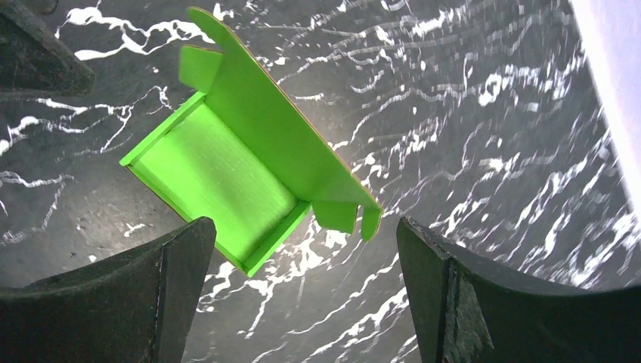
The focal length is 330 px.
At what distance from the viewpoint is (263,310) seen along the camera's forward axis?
0.964ft

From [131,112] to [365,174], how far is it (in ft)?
0.685

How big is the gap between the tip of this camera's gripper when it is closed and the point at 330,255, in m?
0.174

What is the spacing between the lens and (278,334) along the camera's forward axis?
0.300m

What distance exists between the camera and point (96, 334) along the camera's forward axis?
69mm

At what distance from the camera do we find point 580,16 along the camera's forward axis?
42.6 centimetres

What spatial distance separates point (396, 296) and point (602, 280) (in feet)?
1.159

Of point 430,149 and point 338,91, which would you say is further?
point 430,149

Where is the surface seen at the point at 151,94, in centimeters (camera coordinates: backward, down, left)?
(-25.4, -7.1, 13.2)

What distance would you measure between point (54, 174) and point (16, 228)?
44 mm

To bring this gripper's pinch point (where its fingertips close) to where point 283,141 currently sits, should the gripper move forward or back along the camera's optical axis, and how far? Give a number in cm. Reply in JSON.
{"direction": "forward", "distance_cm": 6.6}

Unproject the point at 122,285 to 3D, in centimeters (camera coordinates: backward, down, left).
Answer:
(-7.9, 2.4, 4.8)

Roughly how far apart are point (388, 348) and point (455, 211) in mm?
165

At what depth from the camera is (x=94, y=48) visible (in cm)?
23.9

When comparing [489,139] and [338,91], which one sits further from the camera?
[489,139]

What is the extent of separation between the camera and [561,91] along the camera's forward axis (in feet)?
1.383

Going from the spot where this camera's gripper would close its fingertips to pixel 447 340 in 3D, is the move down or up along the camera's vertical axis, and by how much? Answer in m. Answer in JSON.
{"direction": "down", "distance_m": 0.027}

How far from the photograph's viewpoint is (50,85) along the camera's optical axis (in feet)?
0.403

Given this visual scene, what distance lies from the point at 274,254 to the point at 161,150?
0.421 feet

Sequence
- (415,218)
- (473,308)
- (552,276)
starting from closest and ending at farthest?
(473,308) < (415,218) < (552,276)

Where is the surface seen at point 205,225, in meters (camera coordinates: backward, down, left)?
(-0.138, 0.017, 0.049)

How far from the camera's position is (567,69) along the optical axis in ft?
1.392

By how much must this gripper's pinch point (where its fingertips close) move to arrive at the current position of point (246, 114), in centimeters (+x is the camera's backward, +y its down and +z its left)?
(-7.4, -6.5, 4.3)

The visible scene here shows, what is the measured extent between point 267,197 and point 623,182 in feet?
1.729

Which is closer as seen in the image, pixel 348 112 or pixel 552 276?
pixel 348 112

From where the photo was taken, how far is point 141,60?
9.86 inches

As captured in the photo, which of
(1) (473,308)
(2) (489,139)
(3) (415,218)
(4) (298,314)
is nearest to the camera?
(1) (473,308)
